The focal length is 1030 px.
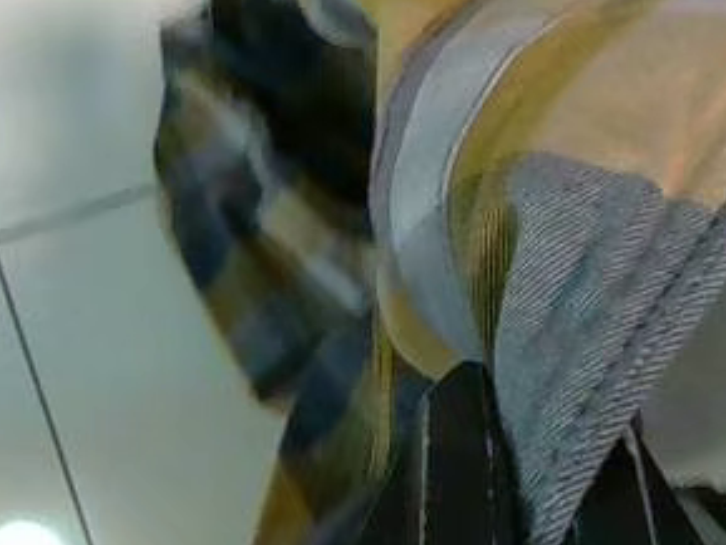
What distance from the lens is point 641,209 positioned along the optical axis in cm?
7.9

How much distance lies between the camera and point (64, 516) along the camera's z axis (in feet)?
2.24

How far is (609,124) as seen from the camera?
0.09 m

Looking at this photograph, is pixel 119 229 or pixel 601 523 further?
pixel 119 229

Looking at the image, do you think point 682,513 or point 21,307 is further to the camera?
point 21,307

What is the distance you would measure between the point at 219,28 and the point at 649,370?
0.57m

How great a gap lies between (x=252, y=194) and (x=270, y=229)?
0.99 inches

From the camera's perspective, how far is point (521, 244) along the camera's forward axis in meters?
0.09

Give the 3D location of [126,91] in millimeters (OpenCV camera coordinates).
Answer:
(-150, -116, 669)

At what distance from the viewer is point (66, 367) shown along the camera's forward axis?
0.68 m

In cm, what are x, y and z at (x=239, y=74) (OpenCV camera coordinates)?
(-7.2, -11.8, 61.6)

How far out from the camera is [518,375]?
0.08m

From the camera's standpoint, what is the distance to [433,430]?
0.08m

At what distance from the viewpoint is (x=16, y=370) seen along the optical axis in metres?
0.68

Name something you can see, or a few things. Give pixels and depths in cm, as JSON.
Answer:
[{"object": "yellow plaid shirt", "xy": [465, 91], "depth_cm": 12.3}]

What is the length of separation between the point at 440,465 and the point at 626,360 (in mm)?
16
